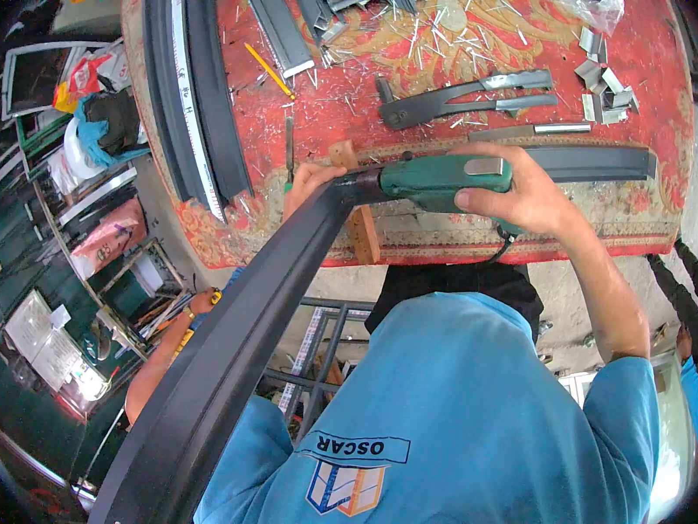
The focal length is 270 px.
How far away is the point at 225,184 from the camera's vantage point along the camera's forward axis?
44.8 cm

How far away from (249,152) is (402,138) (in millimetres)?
279

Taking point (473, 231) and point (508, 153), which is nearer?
point (508, 153)

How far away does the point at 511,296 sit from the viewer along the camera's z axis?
487mm

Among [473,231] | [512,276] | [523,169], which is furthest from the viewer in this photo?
[512,276]

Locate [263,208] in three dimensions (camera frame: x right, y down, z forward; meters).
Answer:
(-0.172, -0.107, 0.509)

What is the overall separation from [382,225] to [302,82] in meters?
0.28

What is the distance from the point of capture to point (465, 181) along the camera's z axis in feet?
0.73

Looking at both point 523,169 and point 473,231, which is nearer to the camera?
point 523,169

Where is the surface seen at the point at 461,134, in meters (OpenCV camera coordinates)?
(0.161, -0.180, 0.325)

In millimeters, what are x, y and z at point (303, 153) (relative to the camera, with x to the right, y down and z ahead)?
(-76, -180, 414)

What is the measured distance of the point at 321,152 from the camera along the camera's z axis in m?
0.41

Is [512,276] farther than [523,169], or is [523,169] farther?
[512,276]

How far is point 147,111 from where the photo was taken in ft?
1.37

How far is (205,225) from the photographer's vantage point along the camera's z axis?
1.959 ft

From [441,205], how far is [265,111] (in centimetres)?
33.3

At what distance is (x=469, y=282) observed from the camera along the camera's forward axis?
552 millimetres

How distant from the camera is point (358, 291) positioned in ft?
5.39

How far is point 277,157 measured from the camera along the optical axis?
0.44 meters

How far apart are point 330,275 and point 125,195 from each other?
1.94m

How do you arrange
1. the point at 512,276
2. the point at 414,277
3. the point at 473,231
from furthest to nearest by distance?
1. the point at 414,277
2. the point at 512,276
3. the point at 473,231

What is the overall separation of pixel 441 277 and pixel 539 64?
0.49 m

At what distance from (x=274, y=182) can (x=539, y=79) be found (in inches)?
18.37
